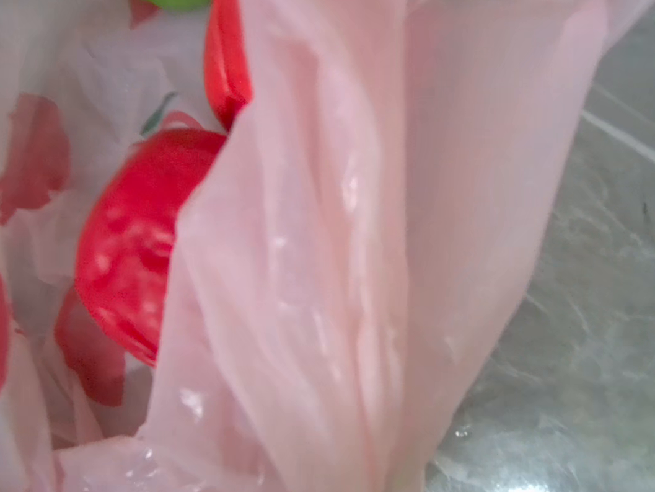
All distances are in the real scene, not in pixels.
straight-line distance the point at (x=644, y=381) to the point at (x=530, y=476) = 5.0 centimeters
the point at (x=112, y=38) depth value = 16.9 centimeters
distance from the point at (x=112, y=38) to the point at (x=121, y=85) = 1.7 centimeters
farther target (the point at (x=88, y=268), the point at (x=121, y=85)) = The point at (x=121, y=85)
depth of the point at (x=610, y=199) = 14.5 centimeters
